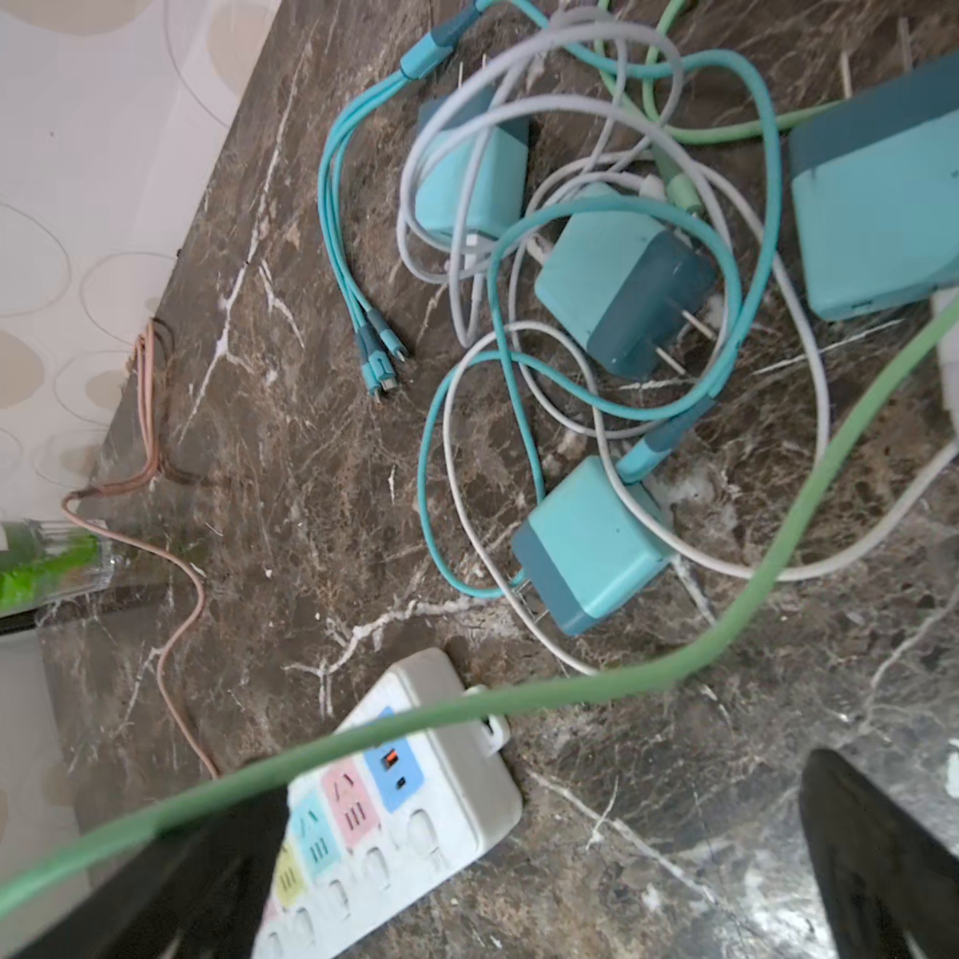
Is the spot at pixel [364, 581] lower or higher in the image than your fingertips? higher
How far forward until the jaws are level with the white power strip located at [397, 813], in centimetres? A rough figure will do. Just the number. 8
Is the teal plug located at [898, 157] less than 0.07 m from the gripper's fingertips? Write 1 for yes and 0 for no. 0
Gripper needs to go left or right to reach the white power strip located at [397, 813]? left
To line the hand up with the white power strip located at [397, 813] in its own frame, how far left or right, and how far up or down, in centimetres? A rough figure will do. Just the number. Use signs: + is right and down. (-6, 14)
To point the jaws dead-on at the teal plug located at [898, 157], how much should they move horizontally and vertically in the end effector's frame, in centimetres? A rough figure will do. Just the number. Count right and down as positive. (8, -9)
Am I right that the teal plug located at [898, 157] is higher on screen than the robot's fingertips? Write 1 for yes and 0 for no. 1
